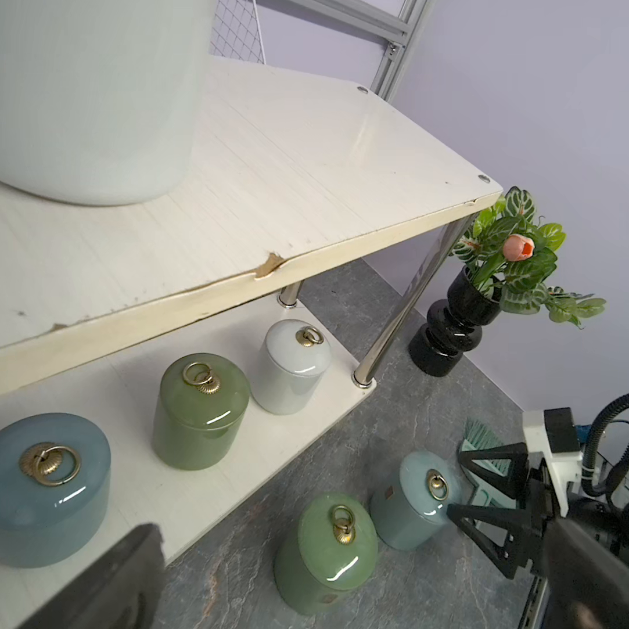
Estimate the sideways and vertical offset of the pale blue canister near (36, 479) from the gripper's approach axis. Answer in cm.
18.9 to the left; 9.9 down

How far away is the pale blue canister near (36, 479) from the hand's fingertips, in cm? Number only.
24.1

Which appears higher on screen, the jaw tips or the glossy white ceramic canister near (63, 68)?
the glossy white ceramic canister near (63, 68)

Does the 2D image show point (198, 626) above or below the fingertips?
below

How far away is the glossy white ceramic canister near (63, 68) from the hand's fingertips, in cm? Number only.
13.2

